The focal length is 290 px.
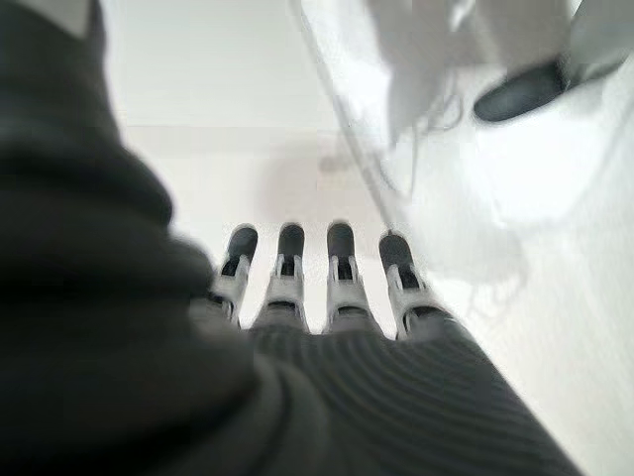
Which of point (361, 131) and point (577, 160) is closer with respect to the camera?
point (577, 160)

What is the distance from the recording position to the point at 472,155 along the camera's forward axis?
474 millimetres

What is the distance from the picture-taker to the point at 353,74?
0.528 meters

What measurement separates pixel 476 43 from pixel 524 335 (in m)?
0.477

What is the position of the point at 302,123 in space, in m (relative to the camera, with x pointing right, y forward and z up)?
(0.014, 0.369, 0.148)

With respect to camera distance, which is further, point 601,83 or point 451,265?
point 451,265

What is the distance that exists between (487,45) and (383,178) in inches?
9.48

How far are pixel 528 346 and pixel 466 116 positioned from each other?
0.403 m

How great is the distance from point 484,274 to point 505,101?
27.4 cm

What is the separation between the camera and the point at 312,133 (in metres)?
0.380

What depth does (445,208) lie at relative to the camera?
51.1cm

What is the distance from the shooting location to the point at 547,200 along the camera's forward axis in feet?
1.446

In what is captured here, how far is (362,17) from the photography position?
1.627 feet

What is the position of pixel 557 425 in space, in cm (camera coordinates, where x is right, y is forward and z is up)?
(47.1, 50.4, -32.8)

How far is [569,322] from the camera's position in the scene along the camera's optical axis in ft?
1.516

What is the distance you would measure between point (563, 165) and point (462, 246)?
0.591 ft

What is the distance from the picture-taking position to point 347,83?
53.6 cm

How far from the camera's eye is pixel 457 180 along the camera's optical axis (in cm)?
49.3

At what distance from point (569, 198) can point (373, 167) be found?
0.965 feet

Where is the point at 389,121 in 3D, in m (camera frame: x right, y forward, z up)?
(0.174, 0.520, 0.212)
